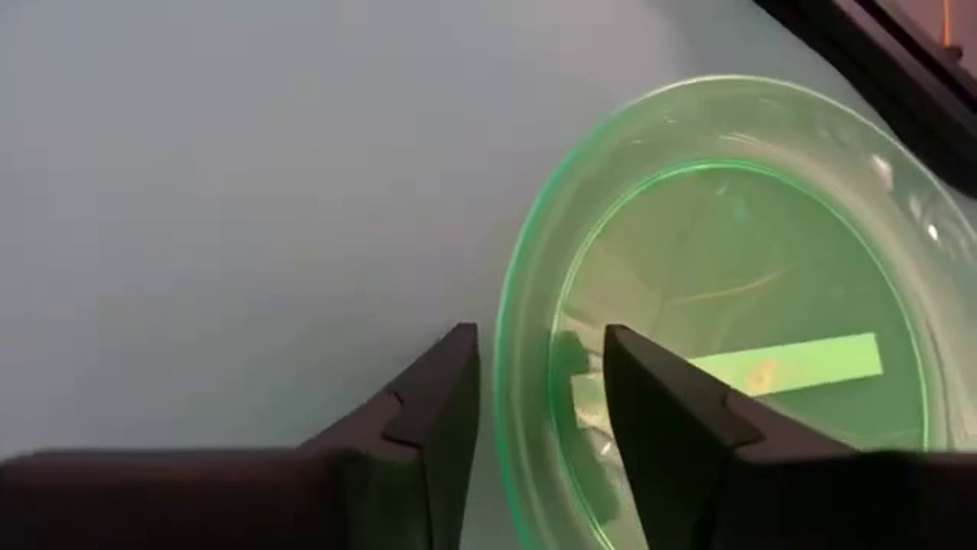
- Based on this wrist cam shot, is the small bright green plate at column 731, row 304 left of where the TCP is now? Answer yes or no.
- no
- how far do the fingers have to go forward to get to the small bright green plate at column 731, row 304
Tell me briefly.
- Close to 2.9 centimeters.
